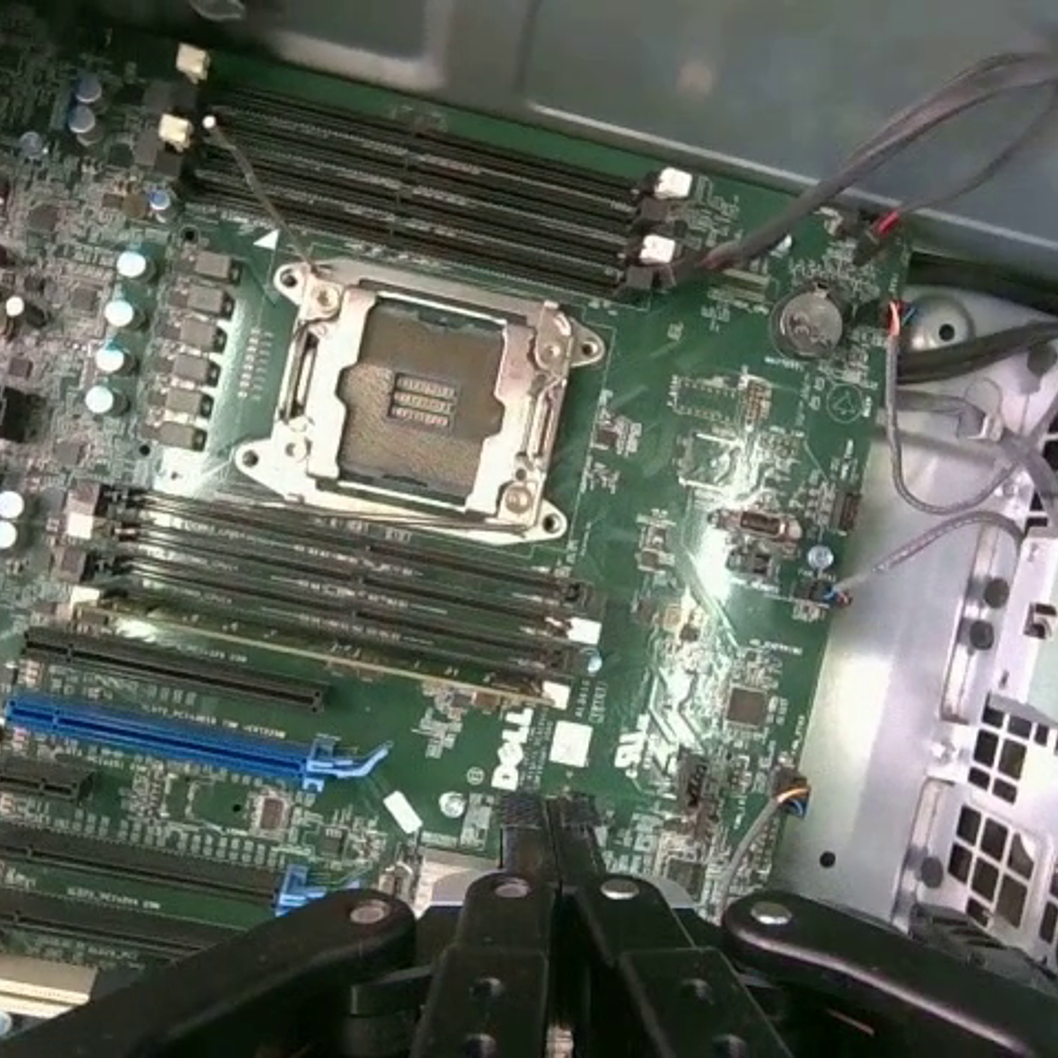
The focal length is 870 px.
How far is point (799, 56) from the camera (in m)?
0.209
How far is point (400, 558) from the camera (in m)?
0.265
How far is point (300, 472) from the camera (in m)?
0.264
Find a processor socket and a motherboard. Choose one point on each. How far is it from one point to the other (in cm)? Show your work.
Processor socket: pixel (419, 406), depth: about 26.6 cm
Motherboard: pixel (355, 505), depth: about 26.7 cm
Offset across the image: about 3.6 cm
Depth offset = 26.7 - 26.6 = 0.1 cm
Distance = sqrt(offset across the image^2 + depth offset^2) = sqrt(3.6^2 + 0.1^2) = 3.6 cm
